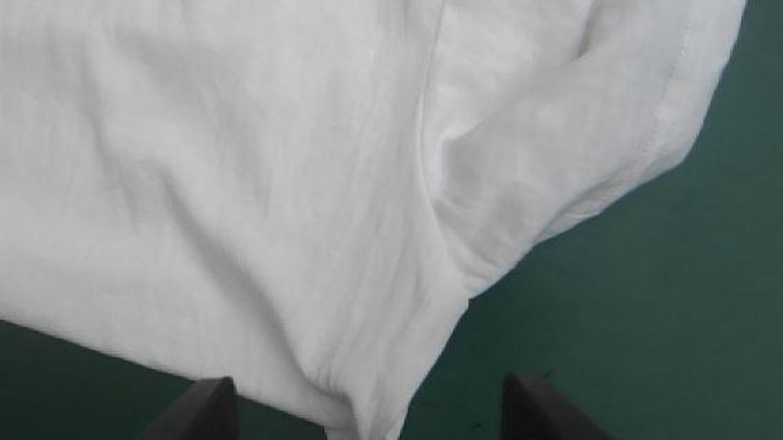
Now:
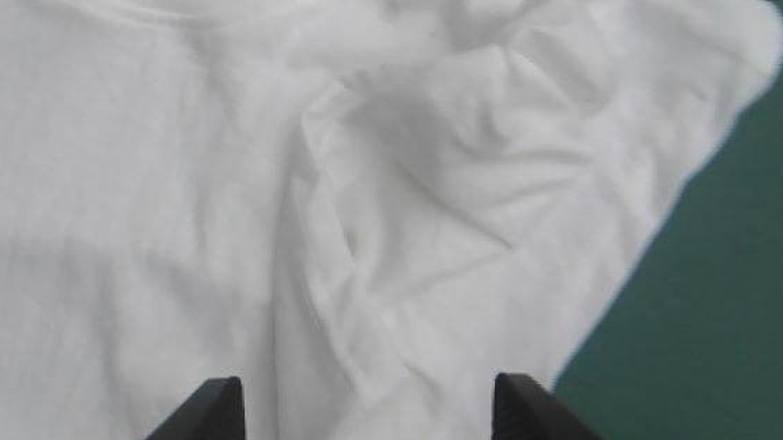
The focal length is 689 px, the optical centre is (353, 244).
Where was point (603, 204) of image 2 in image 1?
out of view
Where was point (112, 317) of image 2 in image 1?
[95, 94]
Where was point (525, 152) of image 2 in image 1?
out of view
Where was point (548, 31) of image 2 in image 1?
out of view
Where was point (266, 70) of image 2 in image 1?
out of view
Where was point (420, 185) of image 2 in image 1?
out of view
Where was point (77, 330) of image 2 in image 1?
[67, 112]
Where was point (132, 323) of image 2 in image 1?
[113, 96]
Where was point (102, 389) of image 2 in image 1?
[96, 163]
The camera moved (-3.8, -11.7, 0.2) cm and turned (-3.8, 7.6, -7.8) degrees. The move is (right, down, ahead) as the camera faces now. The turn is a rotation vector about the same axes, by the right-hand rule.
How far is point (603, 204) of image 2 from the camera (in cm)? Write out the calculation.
Same point in image 1: out of view, so can't triangulate
Estimated depth ≈ 24.0 cm
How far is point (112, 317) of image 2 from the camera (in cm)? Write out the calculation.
Same point in image 1: (95, 94)
Lens distortion: small
Without the rotation = (95, 94) rotated by (3.8, -7.6, 7.8) degrees = (7, -8)
Shift in y = -8 - 317 = -325 px
Pixels from centre = -8 - 244 = -252 px
Depth = (focal length * move down - pixels from centre * move ahead) / shift = (689 * (-11.7) - (-252) * 0.2) / (-325) = (-8061.3 - (-50.4)) / (-325) = -8010.9 / (-325) = 24.6 cm
